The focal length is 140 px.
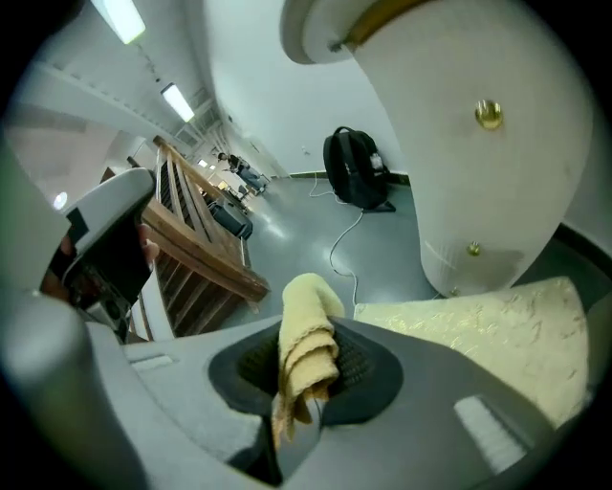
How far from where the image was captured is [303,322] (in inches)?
3.32

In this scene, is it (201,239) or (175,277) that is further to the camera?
(175,277)

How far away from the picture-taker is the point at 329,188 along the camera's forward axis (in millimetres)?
1488

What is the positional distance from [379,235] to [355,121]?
713 mm

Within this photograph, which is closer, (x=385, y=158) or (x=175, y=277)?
(x=385, y=158)

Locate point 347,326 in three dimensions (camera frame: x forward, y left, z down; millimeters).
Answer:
(83, -27, 55)

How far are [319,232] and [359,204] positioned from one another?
1.209ft

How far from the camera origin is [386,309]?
0.574ft

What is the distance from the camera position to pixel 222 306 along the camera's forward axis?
1062 millimetres

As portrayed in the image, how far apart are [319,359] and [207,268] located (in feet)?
3.05

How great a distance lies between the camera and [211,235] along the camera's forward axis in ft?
4.14

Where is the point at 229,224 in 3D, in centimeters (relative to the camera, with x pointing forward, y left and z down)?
(199.5, 112.7, -27.3)

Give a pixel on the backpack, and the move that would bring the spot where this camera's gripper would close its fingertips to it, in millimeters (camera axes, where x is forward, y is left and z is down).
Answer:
(356, 170), offset (623, -291, -455)

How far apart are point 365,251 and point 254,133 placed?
104.84 inches

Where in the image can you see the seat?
(478, 322)

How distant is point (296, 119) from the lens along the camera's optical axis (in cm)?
106.5

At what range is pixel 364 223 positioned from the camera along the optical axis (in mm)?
895

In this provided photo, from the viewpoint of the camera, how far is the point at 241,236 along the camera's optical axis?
2052 mm

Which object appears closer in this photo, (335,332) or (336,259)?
(335,332)

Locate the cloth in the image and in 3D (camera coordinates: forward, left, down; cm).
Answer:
(307, 354), at (7.0, -0.1, 6.4)
